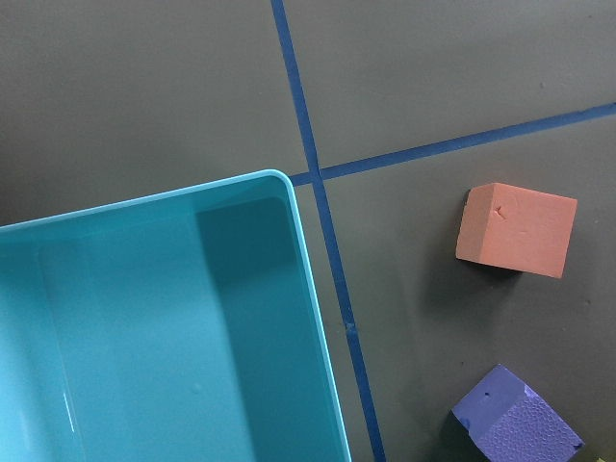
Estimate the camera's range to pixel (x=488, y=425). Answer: 33.9 cm.
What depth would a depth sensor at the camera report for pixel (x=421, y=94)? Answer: 38.3 cm.
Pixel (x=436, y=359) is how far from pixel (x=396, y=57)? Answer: 26.3 cm.
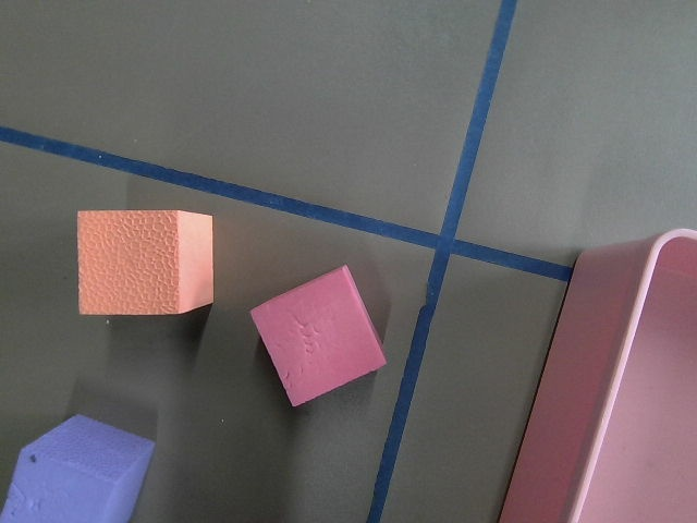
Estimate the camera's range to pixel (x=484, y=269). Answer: 34.1 cm.
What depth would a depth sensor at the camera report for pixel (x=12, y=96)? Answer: 34.9 cm.
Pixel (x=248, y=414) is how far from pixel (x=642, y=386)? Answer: 26.9 cm.
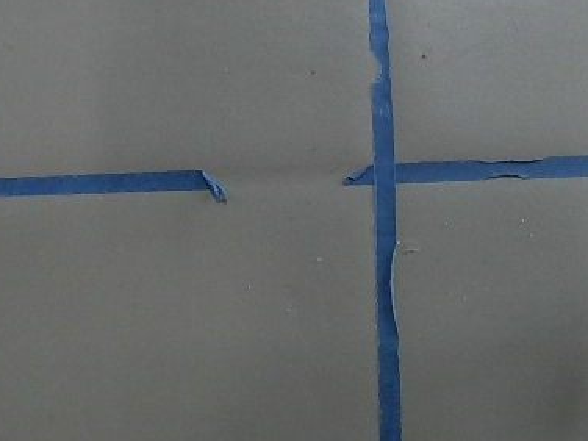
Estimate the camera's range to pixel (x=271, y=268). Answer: 34.8 cm.
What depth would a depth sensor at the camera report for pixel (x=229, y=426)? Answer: 34.4 cm.
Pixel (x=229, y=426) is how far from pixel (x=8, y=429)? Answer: 10.9 cm.
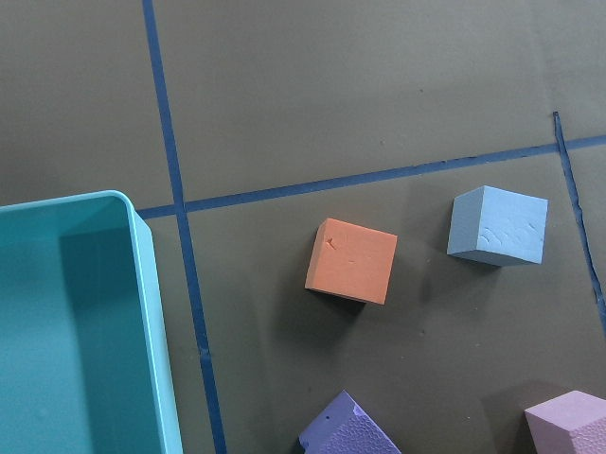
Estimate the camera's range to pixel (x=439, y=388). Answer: 42.2 cm.
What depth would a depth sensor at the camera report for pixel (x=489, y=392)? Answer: 42.7 cm.
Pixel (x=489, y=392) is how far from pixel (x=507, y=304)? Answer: 8.9 cm.
